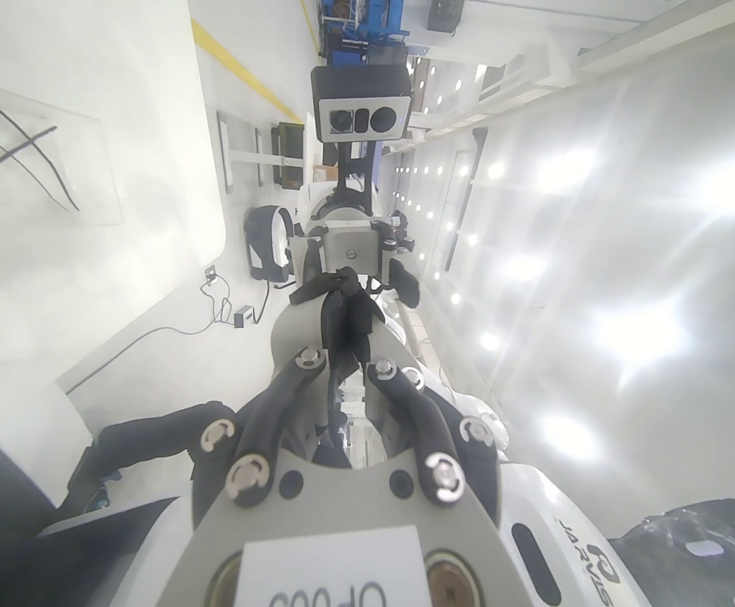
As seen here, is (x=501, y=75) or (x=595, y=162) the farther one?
(x=501, y=75)

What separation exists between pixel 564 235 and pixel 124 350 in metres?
5.325

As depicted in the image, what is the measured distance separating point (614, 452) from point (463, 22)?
6915 millimetres

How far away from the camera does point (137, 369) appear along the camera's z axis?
1203 mm

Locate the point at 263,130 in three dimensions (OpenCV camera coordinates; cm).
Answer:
(-85.0, -161.7, 243.0)

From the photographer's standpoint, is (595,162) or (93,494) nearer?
(93,494)

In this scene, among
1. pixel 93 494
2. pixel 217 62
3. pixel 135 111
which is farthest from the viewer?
pixel 217 62

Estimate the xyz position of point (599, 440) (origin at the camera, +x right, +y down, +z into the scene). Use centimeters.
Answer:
(331.6, 186.0, 345.2)

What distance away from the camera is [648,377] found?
3.062 metres

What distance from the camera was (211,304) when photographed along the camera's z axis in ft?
5.886

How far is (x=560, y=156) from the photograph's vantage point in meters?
4.085

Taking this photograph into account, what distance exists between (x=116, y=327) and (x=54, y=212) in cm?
13.9

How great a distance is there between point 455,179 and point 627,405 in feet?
17.880

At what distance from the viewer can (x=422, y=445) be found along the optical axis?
67 mm

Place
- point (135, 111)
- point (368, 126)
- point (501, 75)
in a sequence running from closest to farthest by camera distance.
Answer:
point (368, 126), point (135, 111), point (501, 75)

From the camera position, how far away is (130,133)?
31.2 centimetres

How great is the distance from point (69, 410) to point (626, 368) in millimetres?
4939

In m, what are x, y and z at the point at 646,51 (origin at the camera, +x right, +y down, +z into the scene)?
(3.603, -3.075, 3.150)

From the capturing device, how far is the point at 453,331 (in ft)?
19.955

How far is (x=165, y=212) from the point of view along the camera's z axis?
382 mm

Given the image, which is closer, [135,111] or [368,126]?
[368,126]

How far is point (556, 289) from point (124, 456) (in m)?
5.172

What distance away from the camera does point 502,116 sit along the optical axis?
512.9 cm
